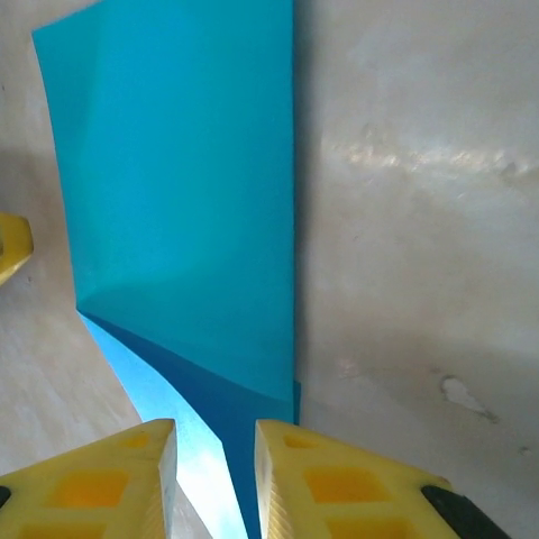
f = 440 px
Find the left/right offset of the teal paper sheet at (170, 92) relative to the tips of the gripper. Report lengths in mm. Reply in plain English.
Measured left/right from the fingertips, the teal paper sheet sits 12 millimetres to the left.
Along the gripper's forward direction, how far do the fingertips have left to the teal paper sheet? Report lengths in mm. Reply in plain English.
The forward distance from the fingertips along the tool axis to the teal paper sheet is 64 millimetres.
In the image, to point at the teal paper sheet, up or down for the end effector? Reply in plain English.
In the wrist camera image, pointing straight at the teal paper sheet requires the gripper to move up.
